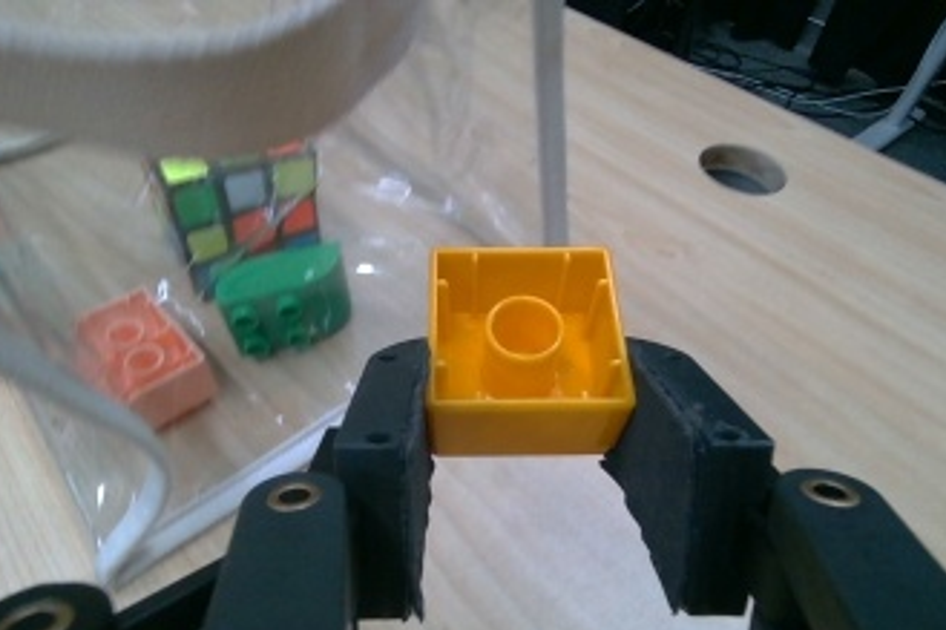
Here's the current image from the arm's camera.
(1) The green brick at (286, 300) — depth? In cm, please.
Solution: 22.7 cm
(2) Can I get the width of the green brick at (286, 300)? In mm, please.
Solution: 47 mm
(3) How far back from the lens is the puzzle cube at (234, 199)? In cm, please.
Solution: 23.5 cm
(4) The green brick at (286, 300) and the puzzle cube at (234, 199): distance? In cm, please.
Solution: 4.5 cm
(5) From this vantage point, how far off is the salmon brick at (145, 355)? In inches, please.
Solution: 8.5 in
